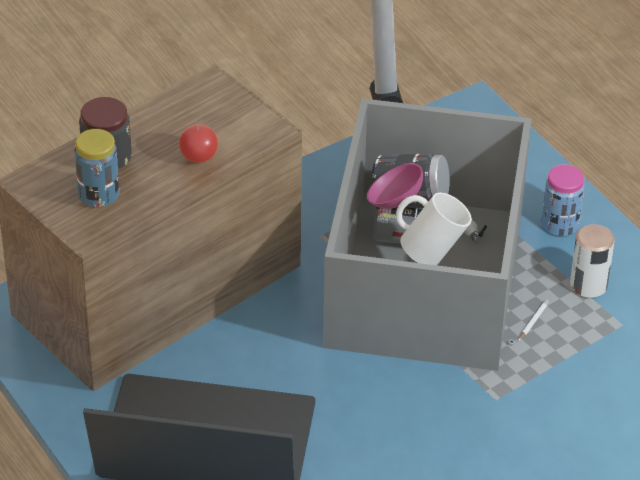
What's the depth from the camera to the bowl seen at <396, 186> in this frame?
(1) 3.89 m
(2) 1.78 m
(1)
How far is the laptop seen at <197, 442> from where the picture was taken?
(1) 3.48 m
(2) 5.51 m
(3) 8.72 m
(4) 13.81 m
(1)
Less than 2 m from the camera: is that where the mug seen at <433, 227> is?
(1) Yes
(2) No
(2)
